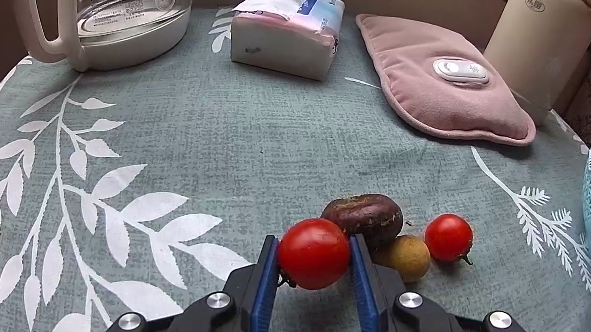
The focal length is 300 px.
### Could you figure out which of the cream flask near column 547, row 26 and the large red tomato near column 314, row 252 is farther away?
cream flask

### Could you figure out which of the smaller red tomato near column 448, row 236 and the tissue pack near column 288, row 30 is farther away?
tissue pack

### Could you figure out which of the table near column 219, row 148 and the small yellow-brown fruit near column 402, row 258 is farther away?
table

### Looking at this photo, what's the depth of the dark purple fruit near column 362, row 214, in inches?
5.1

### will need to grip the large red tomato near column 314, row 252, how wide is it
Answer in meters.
0.028

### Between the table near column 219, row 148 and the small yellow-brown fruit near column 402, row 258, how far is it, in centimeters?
12.2

